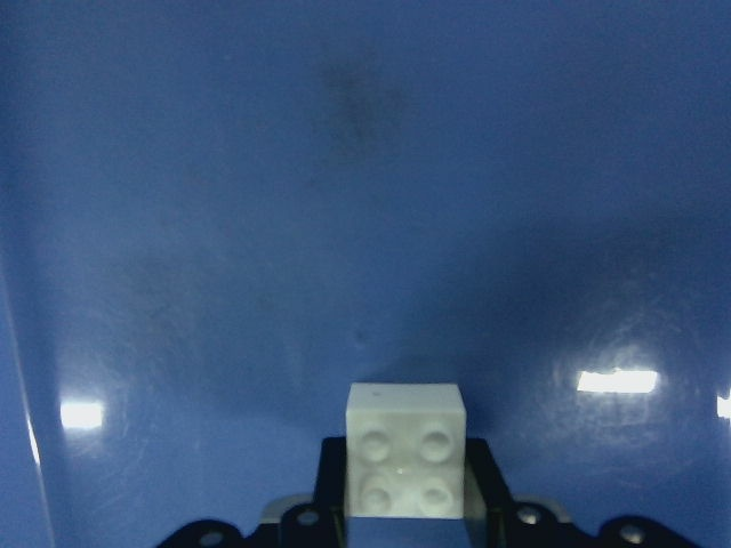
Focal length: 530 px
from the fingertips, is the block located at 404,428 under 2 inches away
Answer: Yep.
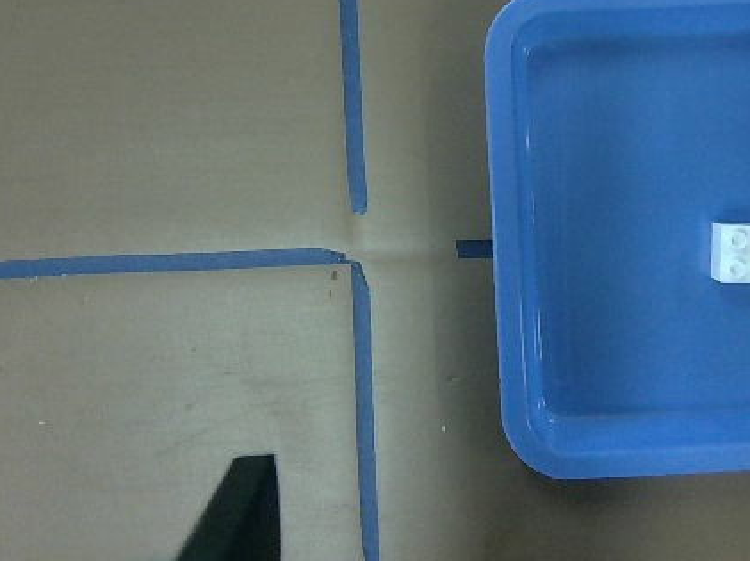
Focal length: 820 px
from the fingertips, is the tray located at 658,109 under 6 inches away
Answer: Nope.
